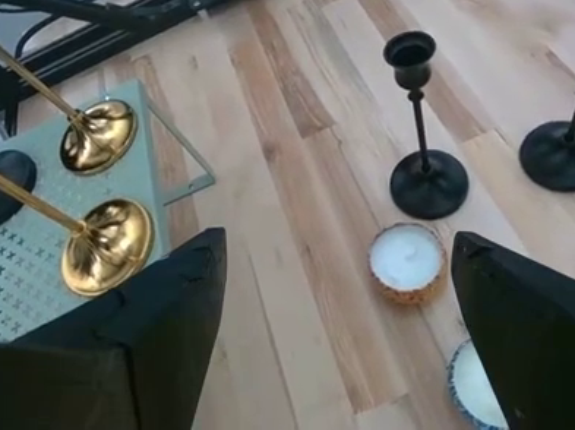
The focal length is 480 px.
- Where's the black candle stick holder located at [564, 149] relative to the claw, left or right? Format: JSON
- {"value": "right"}
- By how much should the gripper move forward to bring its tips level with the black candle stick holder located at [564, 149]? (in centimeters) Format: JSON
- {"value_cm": 27.8}
